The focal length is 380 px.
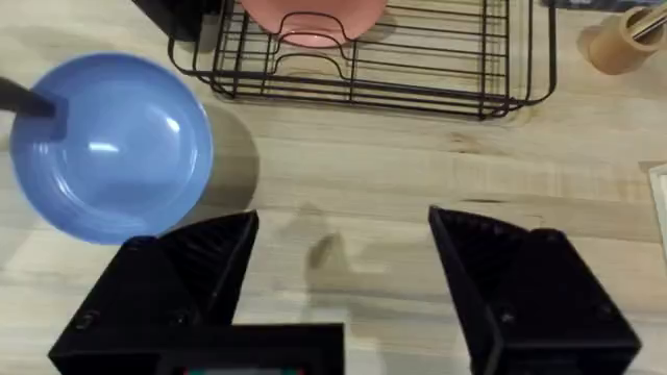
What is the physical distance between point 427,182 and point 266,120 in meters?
0.21

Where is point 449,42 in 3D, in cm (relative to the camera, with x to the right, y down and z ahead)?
(14.7, -18.5, 50.2)

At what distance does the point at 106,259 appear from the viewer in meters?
0.44

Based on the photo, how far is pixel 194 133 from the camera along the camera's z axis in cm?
36.6

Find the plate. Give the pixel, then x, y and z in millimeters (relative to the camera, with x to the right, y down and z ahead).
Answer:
(109, 146), at (-219, -34, 365)

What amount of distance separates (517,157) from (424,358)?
0.26 metres

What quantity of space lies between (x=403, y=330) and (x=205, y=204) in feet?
0.90

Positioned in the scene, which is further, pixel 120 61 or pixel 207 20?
pixel 207 20

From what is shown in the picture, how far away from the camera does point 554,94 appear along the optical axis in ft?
1.60

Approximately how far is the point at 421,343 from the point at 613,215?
0.28m

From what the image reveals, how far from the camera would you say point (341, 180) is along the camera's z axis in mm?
463

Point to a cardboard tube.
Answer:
[625, 38]

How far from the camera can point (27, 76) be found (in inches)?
19.27

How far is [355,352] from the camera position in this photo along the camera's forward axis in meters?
0.42

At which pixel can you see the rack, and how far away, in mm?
(364,63), 495 mm

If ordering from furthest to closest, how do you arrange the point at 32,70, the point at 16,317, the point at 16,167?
the point at 32,70 → the point at 16,317 → the point at 16,167

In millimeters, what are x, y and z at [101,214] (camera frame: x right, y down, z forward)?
(-227, 31, 366)

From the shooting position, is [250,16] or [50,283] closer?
[50,283]

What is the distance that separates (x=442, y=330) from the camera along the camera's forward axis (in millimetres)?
429

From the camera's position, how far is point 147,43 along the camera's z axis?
50.0cm
